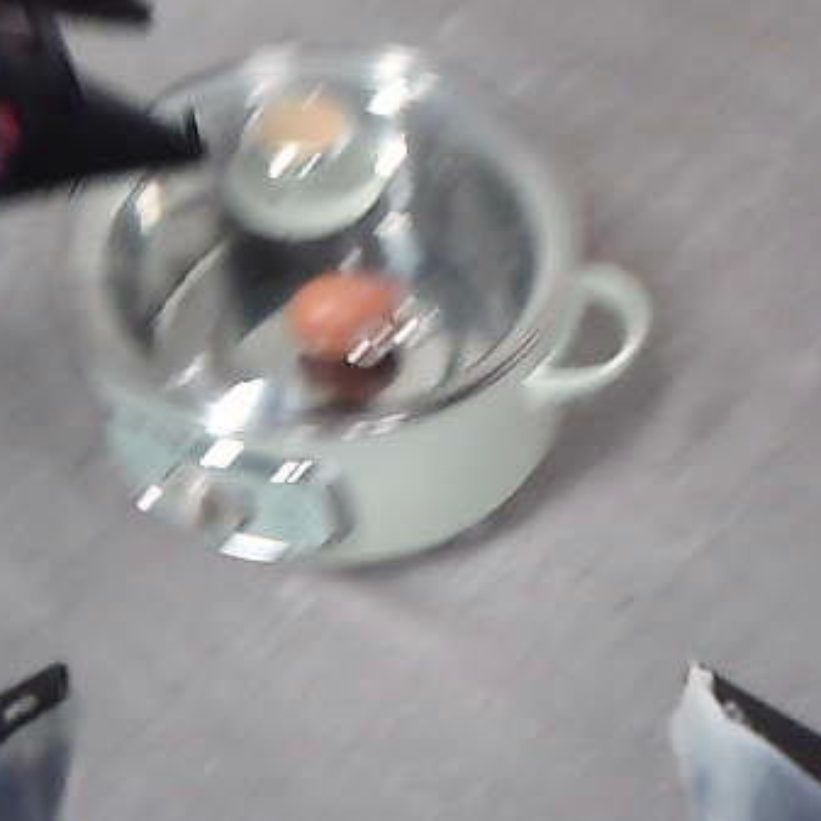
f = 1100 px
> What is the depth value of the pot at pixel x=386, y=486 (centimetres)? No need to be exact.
48
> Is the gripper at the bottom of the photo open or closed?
The gripper is open, with its two jaws far apart.
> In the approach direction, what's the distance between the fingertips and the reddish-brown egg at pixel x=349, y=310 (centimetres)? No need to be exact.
42
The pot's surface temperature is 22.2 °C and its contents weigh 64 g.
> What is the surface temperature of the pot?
The pot's surface temperature is 22.2 °C.
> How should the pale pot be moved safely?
Hold it steadily and keep it level so that nothing inside rolls around or spills.
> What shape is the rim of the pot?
The rim of the pot is round.
